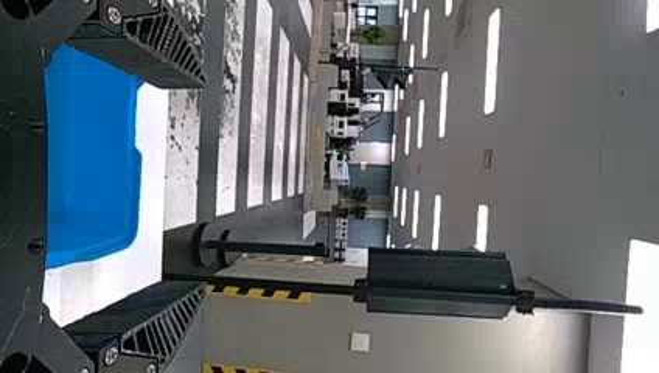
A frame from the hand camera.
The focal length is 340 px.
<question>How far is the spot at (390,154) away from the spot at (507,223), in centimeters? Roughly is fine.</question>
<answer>934 centimeters</answer>
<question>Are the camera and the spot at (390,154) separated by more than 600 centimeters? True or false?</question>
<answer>true</answer>
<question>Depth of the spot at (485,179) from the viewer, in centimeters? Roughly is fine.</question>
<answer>434 centimeters</answer>
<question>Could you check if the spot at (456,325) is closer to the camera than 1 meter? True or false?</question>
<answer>false</answer>
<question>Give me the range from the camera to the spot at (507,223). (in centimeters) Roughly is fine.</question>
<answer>363 centimeters</answer>
